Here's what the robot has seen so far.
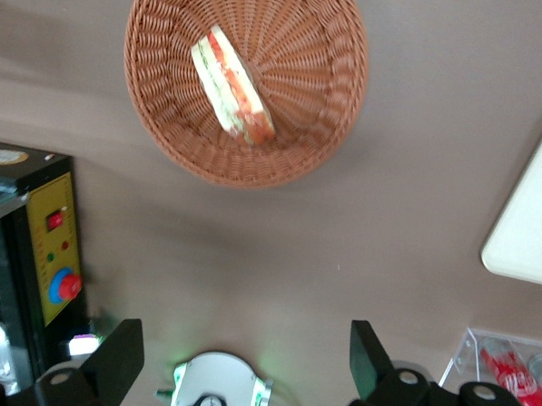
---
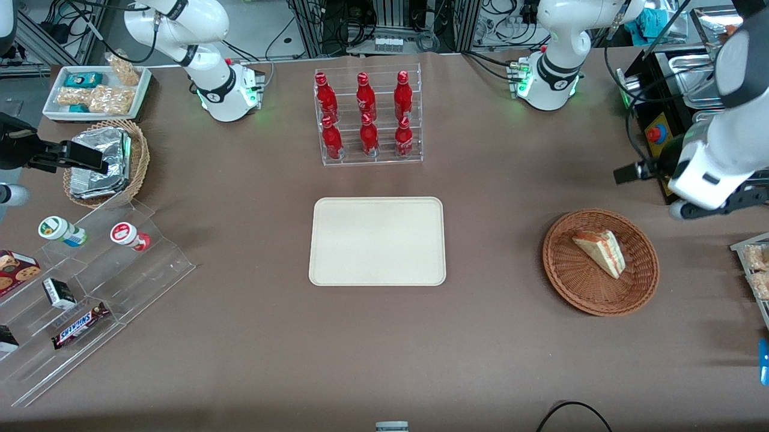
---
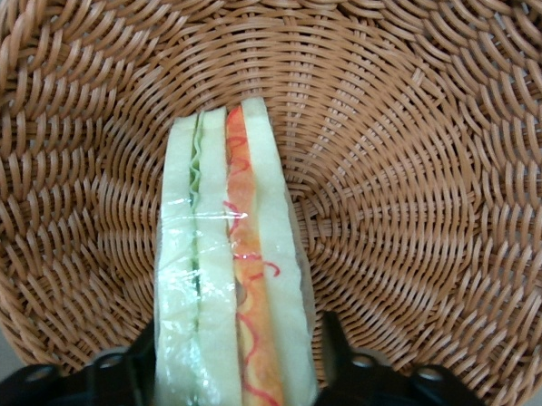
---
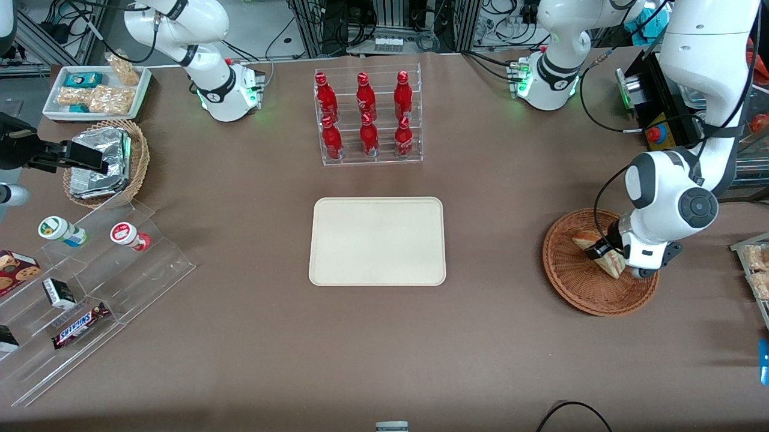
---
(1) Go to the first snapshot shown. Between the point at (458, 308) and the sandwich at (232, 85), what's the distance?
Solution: 52cm
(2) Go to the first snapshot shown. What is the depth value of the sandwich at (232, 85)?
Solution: It's roughly 39cm from the lens.
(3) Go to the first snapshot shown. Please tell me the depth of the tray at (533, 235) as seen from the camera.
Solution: Looks like 52cm.
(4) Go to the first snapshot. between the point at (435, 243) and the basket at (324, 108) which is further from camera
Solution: The point at (435, 243) lies farther out.
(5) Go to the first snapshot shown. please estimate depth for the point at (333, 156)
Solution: Its depth is about 51cm.
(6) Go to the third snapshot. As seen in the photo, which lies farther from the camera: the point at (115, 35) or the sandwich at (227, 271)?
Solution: The point at (115, 35) is farther.
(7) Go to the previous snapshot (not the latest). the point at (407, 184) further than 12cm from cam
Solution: yep
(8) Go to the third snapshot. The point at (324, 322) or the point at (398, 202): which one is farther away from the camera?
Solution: The more distant is the point at (398, 202).
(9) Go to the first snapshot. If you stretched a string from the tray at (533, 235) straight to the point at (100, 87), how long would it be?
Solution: I'd say 67cm.
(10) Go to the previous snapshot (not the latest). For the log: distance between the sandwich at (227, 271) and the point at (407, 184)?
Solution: Around 12cm.
